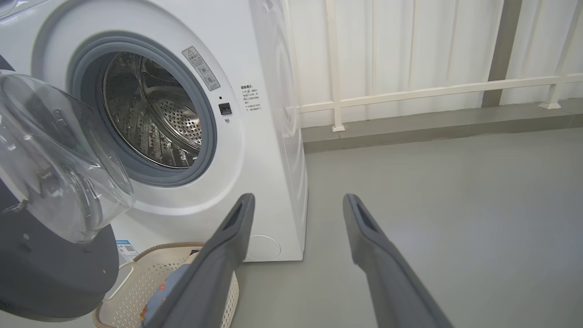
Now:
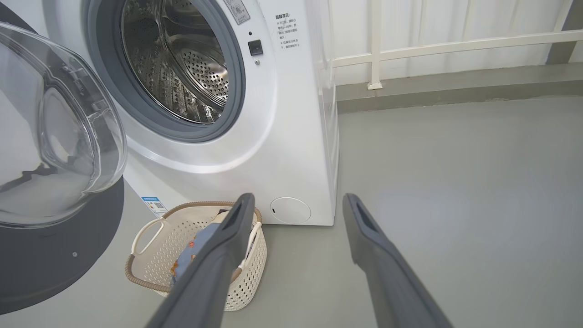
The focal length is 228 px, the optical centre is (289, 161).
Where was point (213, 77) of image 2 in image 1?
[188, 124]
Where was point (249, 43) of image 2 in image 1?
[220, 105]
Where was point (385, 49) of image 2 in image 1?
[345, 97]
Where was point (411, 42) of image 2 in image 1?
[367, 91]
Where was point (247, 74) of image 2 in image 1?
[218, 128]
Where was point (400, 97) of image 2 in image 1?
[361, 137]
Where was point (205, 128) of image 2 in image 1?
[181, 173]
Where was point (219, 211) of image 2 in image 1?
[191, 252]
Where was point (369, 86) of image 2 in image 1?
[333, 129]
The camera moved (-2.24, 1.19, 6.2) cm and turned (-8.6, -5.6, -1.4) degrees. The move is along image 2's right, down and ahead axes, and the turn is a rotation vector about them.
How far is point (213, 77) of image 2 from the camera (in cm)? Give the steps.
Match in image 1: (188, 124)
Lens distortion: small
Corrected for the turn = (188, 124) rotated by (8.6, 5.6, 1.4) degrees = (212, 88)
Disparity in y = 88 - 77 = 11 px
Pixels from centre = 88 - 161 = -73 px
Depth = (focal length · move down - pixels from centre · move ahead) / disparity = (228 · 1.19 - (-73) · 6.2) / 11 = (271.32 - (-452.6)) / 11 = 723.92 / 11 = 65.8 cm
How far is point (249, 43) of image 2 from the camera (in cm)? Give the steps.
Match in image 1: (220, 105)
Lens distortion: small
Corrected for the turn = (220, 105) rotated by (8.6, 5.6, 1.4) degrees = (243, 67)
Disparity in y = 67 - 43 = 24 px
Pixels from centre = 67 - 161 = -94 px
Depth = (focal length · move down - pixels from centre · move ahead) / disparity = (228 · 1.19 - (-94) · 6.2) / 24 = (271.32 - (-582.8)) / 24 = 854.12 / 24 = 35.6 cm
